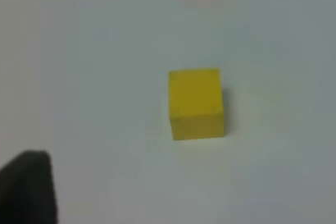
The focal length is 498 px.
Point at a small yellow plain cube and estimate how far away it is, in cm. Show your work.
Pixel: (197, 104)
Endpoints: (193, 69), (198, 139)
Apparent size = √((198 - 193)² + (139 - 69)²) = 70 px
Physical size ≈ 5.5 cm
Depth = focal length · physical size / apparent size = 498 · 5.5 / 70 = 39.1 cm
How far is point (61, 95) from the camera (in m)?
0.427
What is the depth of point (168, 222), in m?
0.356
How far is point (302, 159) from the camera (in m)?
0.380
